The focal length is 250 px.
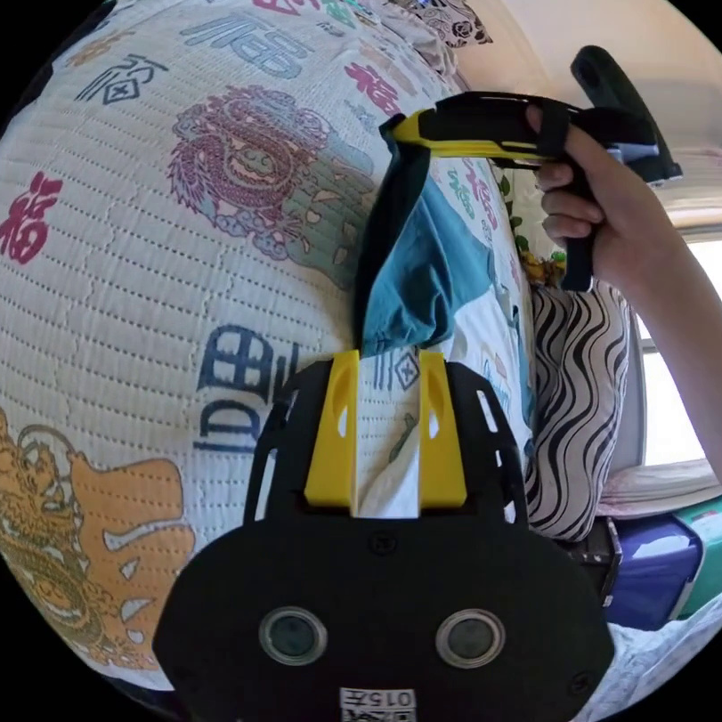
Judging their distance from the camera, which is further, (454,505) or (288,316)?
(288,316)

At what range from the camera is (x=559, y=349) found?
893 millimetres

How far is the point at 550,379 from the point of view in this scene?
35.22 inches

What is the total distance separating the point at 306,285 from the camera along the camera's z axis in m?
0.172

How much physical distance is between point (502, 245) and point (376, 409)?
69.7 centimetres

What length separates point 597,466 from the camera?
57.5cm

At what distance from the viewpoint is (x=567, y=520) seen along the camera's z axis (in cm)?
56.3

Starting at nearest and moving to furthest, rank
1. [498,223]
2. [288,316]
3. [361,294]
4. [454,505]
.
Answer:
[454,505] → [288,316] → [361,294] → [498,223]

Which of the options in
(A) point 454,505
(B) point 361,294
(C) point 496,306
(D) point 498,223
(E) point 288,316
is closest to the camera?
(A) point 454,505

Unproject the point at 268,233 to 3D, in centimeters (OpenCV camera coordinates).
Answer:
(-6.5, -8.5, 15.1)

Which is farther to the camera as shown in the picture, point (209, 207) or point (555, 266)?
point (555, 266)

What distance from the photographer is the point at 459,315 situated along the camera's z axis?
12.61 inches

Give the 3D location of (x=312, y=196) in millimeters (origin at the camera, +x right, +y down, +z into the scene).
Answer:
(-43, -133, 176)

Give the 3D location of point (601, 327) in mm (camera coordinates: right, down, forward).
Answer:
(942, -122, 686)

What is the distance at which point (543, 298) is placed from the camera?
39.00 inches

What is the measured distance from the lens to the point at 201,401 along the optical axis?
12.4cm

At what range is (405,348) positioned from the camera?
24.5cm

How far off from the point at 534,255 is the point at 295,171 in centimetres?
106.6

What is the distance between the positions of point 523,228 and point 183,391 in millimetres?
1214

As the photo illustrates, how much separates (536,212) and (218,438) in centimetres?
127.4

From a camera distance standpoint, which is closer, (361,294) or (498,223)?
(361,294)

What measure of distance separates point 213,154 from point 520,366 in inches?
28.27

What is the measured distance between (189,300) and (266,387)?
0.069 m
